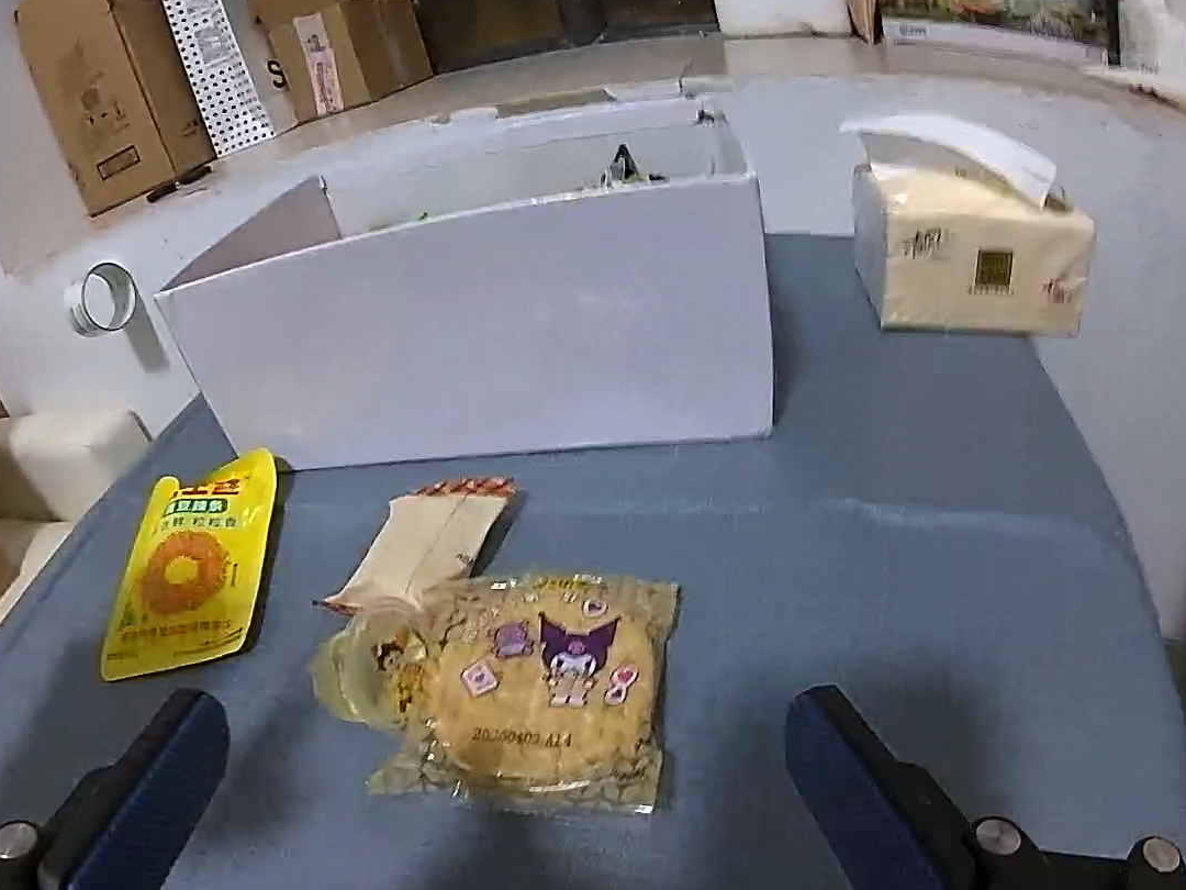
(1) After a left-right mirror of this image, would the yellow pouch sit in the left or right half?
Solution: Right
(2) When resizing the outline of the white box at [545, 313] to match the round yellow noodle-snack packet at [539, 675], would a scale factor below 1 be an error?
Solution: No
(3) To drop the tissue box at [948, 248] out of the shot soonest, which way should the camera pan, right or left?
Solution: Left
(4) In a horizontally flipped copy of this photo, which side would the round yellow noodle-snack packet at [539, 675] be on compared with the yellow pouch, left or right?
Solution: Left
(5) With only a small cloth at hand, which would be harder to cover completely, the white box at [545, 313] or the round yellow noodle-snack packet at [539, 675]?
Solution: The white box
